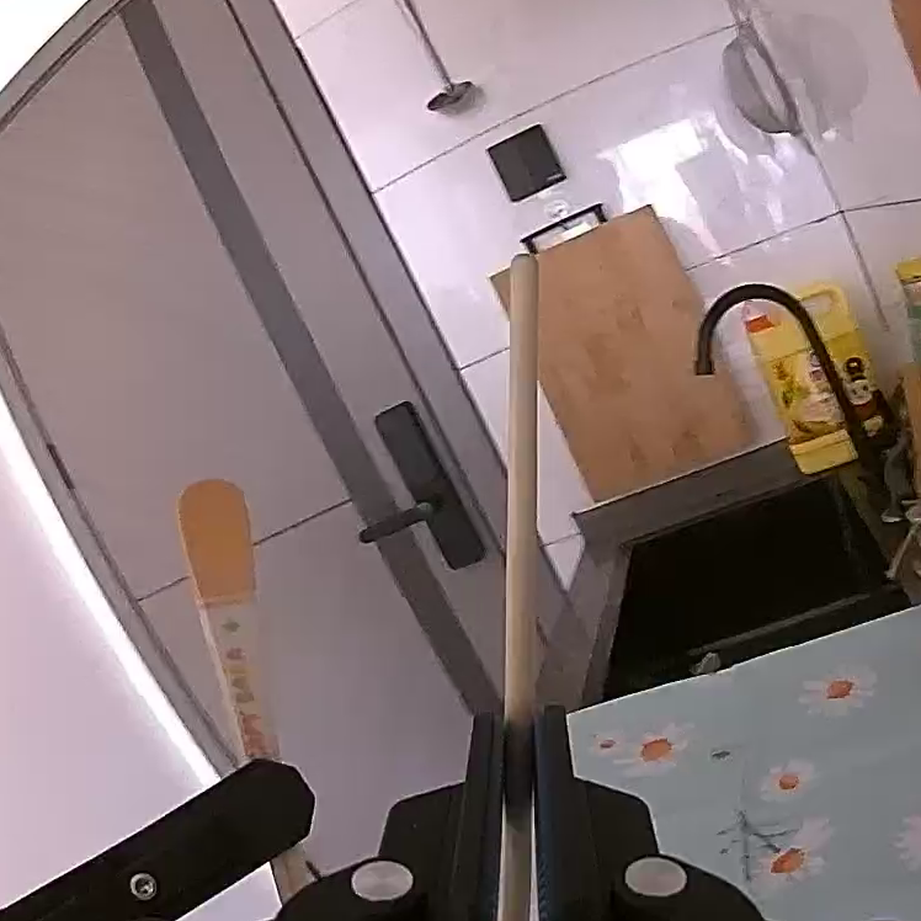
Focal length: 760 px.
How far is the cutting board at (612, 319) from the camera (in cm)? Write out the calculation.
True size ≈ 36.1 cm
Edges: (578, 235), (675, 474)
Apparent size = √((675 - 578)² + (474 - 235)²) = 258 px
Depth = focal length · true size / apparent size = 760 · 36.1 / 258 = 106.3 cm
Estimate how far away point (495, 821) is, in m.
0.093
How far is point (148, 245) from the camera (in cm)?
113.6
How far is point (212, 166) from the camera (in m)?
1.058
